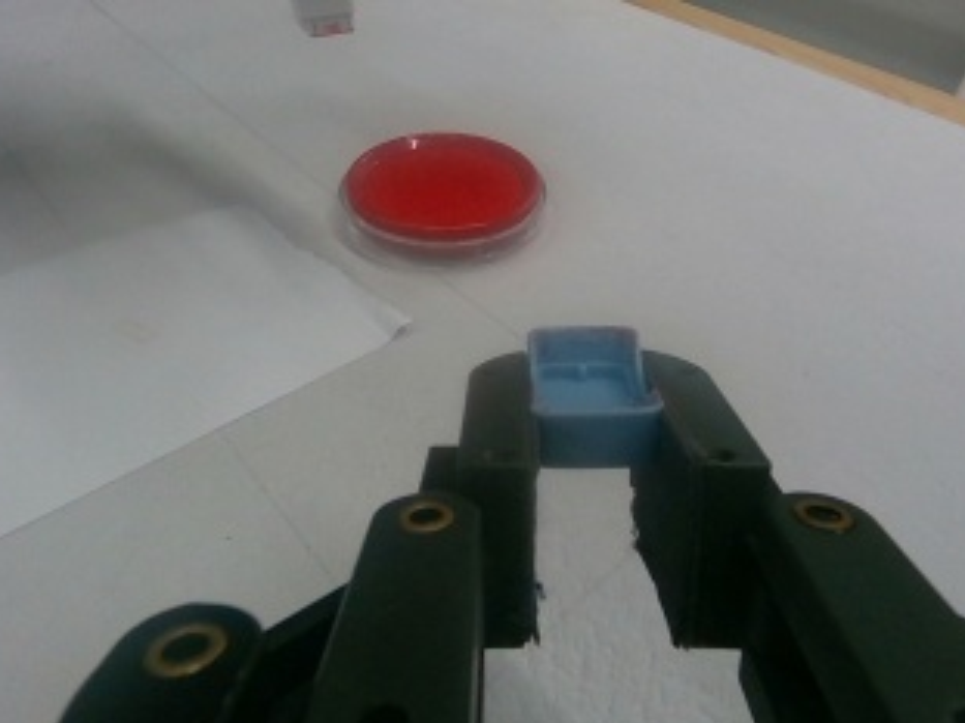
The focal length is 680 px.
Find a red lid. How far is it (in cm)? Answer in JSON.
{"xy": [439, 190], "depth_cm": 26.1}
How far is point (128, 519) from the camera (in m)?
0.168
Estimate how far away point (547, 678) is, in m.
0.146
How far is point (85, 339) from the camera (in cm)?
21.1
